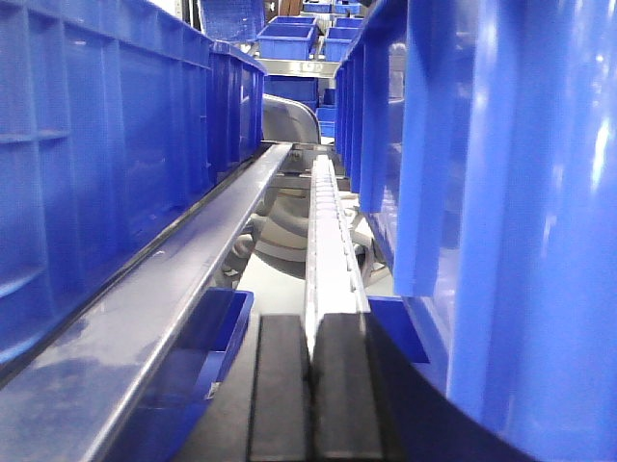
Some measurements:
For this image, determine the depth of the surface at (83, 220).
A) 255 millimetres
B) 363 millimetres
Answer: A)
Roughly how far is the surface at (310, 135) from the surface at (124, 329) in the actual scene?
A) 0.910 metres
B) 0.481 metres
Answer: A)
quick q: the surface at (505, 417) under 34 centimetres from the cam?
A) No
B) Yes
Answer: B)
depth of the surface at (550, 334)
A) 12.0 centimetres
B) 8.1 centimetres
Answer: A)
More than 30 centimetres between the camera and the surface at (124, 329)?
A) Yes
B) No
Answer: B)
